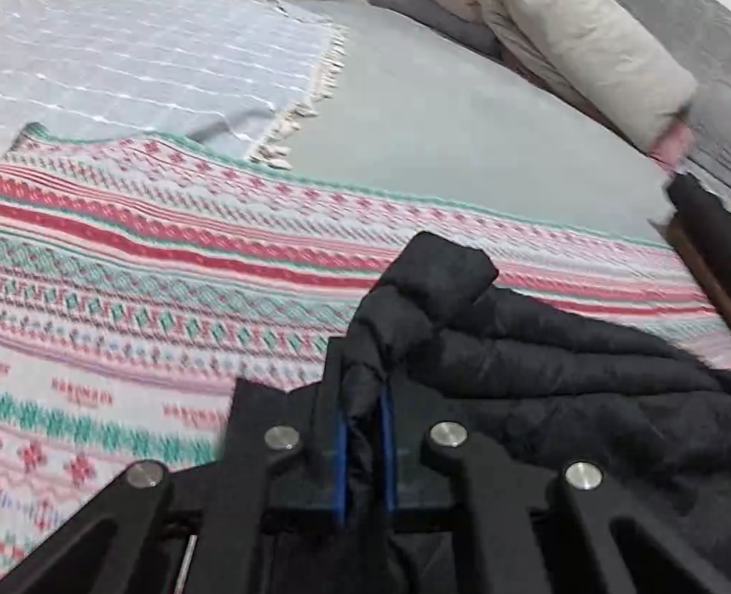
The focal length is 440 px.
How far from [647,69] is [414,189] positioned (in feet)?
3.866

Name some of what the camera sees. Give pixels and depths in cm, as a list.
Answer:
- pale blue striped throw [113, 67]: 47.1 cm
- patterned blanket [92, 304]: 24.4 cm
- bed [451, 146]: 62.2 cm

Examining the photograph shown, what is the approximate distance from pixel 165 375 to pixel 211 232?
13.6 centimetres

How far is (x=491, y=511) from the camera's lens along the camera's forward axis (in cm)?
6.2

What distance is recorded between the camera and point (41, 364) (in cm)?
20.1

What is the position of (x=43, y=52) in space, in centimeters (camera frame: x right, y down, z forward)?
(-47.3, -33.8, 44.0)

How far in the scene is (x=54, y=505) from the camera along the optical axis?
0.505 ft

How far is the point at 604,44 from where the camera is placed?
1067 millimetres

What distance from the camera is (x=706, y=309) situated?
1.824 feet

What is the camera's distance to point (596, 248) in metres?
0.551

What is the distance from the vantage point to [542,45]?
1.127m

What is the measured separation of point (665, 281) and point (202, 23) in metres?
0.947

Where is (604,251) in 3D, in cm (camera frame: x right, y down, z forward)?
(33.3, -5.6, 55.2)

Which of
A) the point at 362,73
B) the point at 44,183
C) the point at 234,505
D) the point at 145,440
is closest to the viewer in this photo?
the point at 234,505

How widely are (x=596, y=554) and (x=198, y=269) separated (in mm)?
297

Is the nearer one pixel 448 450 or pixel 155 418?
pixel 448 450

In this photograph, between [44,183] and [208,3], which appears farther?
[208,3]

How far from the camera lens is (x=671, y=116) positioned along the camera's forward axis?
3.538 feet
